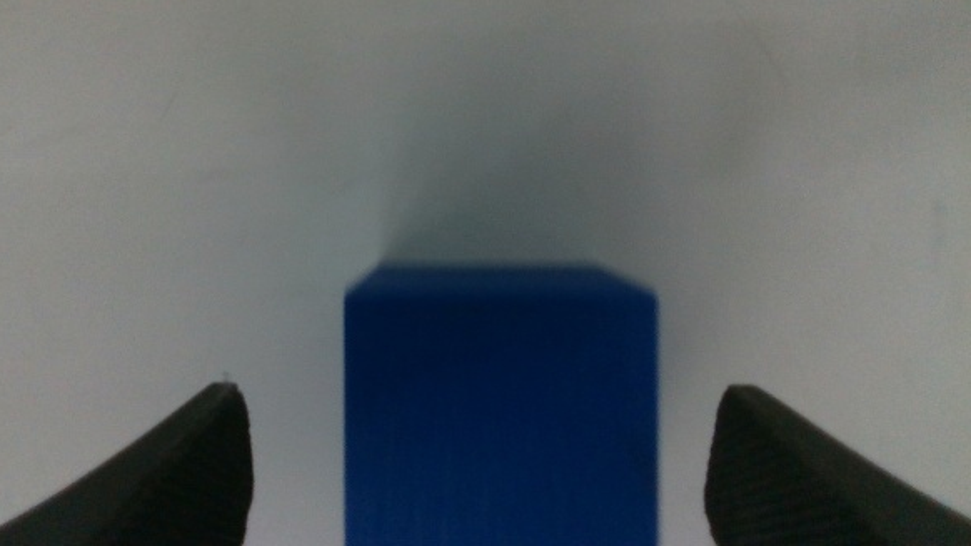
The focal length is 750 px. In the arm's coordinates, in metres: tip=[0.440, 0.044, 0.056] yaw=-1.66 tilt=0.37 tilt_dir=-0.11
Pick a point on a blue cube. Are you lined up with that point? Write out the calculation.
Blue cube: at (499, 404)
Where the gripper would land: (472, 452)
Offset right in the picture ≈ 0.003 m
Offset up in the picture ≈ 0.008 m
Picture right, in the arm's axes = (cos(yaw), sin(yaw)) = (cos(-1.66), sin(-1.66)) = (-0.089, -0.996)
Picture up, in the arm's axes = (-sin(yaw), cos(yaw)) = (0.996, -0.089)
Move = offset right × picture right + offset up × picture up = 0.003 × (-0.089, -0.996) + 0.008 × (0.996, -0.089) = (0.008, -0.004) m
Target = tip + move = (0.440, 0.044) + (0.008, -0.004) = (0.448, 0.040) m
Distance to move = √(0.008² + (-0.004)²) = 0.009 m
Lined up (within 0.02 m)? 0.009 < 0.02, so yes
